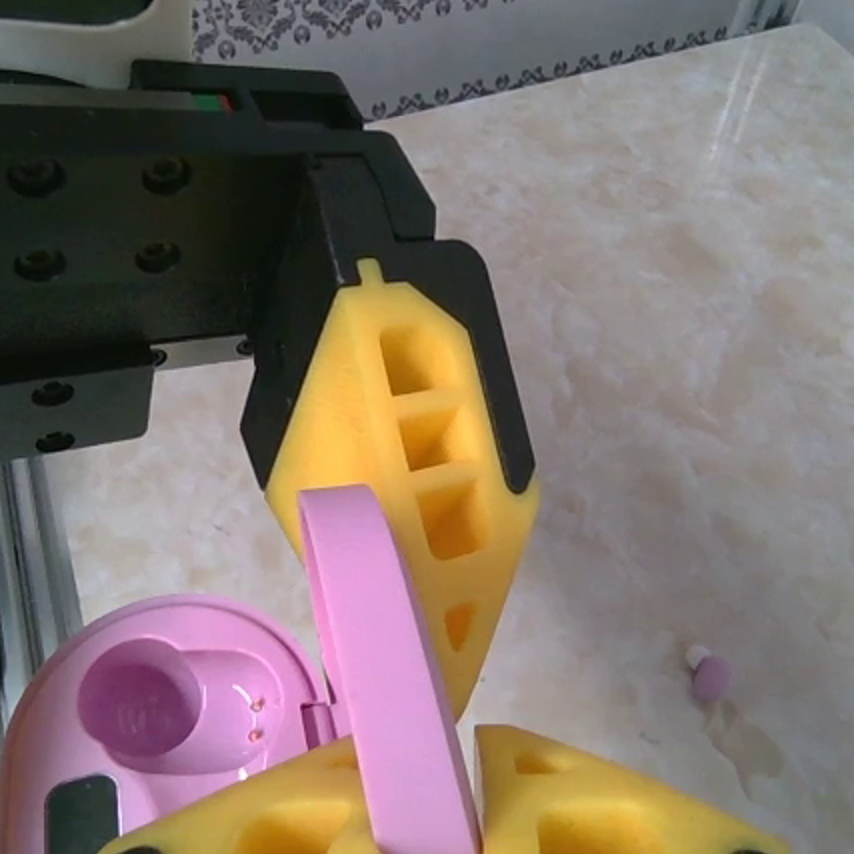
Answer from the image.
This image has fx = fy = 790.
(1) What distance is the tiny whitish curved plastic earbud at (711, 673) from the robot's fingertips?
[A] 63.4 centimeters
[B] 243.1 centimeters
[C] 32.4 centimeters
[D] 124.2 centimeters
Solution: C
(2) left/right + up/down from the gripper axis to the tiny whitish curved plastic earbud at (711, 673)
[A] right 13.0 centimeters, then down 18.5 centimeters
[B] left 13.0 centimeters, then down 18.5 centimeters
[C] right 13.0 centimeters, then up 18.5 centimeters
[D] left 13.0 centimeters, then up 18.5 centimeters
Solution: A
